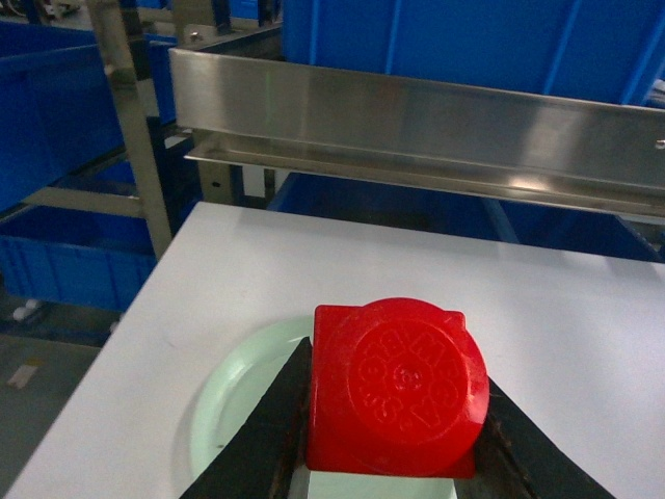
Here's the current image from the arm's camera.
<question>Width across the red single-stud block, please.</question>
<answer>1.2 in.</answer>
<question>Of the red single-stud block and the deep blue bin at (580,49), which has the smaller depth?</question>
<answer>The red single-stud block.</answer>
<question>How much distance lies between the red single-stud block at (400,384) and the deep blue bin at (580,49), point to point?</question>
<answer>14.8 in.</answer>
